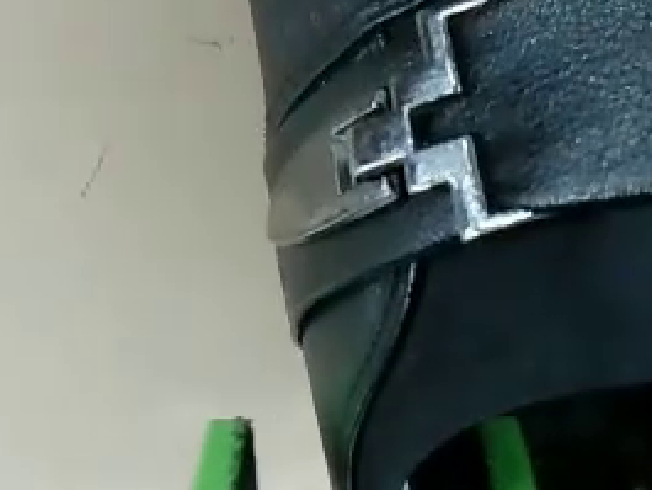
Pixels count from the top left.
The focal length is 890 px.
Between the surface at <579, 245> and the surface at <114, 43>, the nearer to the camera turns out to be the surface at <579, 245>.
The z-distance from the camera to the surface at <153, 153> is 6 inches.
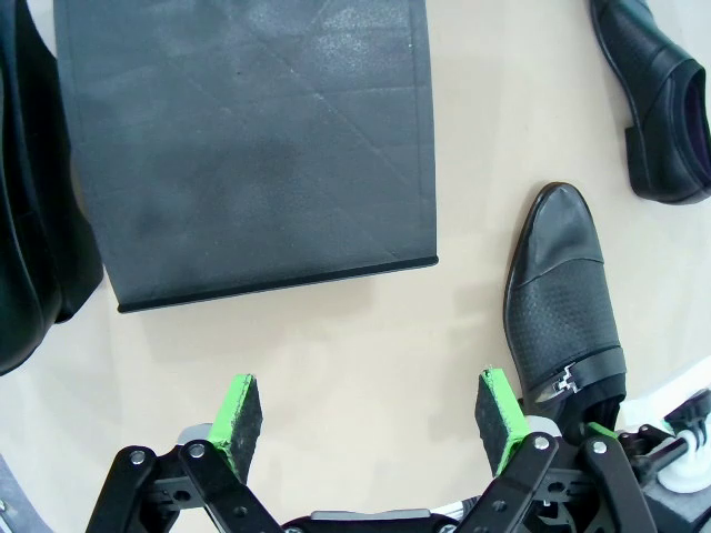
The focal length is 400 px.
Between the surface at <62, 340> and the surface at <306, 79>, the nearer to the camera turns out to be the surface at <306, 79>.
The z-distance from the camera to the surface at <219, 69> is 7 inches.
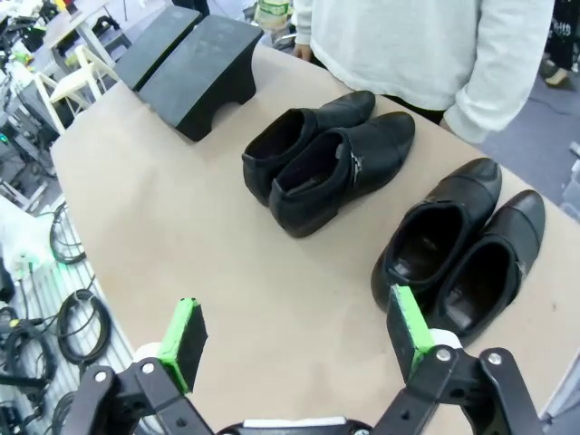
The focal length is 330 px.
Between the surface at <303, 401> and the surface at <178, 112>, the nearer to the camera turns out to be the surface at <303, 401>.
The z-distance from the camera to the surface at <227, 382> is 15 inches.
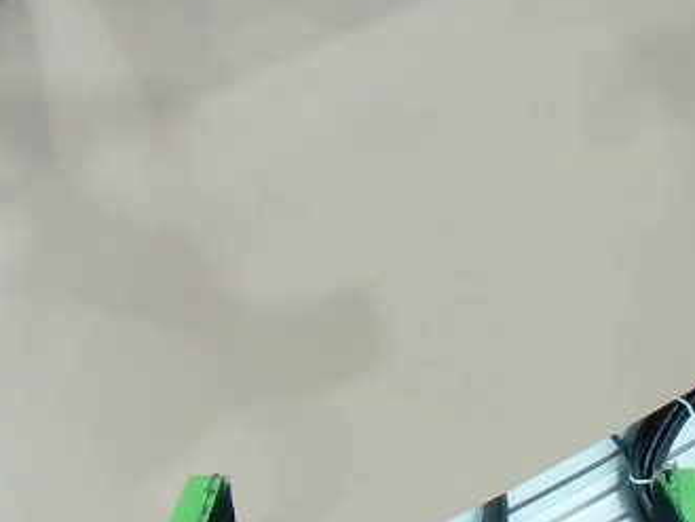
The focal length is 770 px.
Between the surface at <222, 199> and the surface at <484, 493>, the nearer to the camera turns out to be the surface at <222, 199>.
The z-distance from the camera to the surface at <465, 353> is 13 inches.
